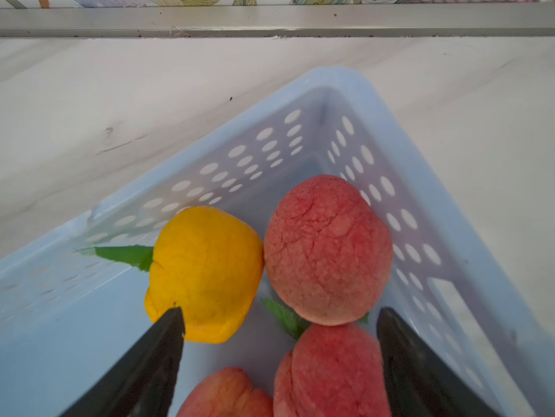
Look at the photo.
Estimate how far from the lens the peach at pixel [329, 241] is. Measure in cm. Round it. 11
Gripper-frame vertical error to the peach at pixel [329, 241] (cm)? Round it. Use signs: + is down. -2
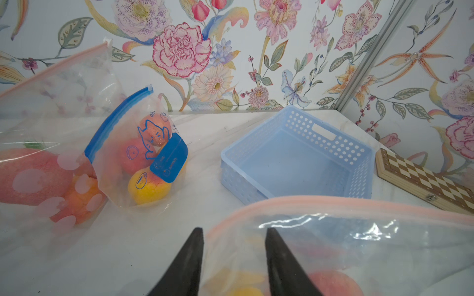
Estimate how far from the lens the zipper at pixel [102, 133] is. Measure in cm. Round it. 19
